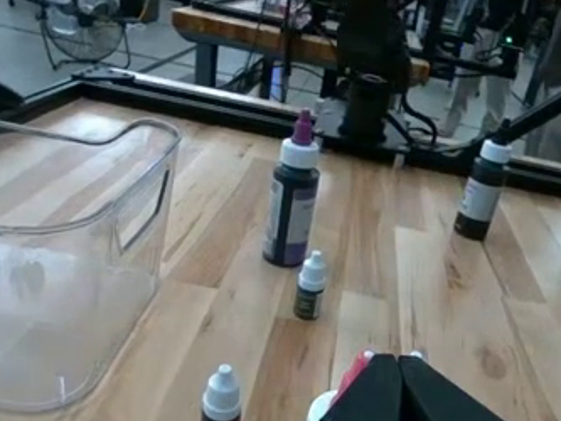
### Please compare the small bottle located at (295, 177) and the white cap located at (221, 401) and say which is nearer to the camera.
The white cap is nearer the lens.

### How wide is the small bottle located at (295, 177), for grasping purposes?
Best guess: 1.3 inches.

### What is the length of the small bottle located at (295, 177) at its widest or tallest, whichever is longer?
It's 4.6 inches long.

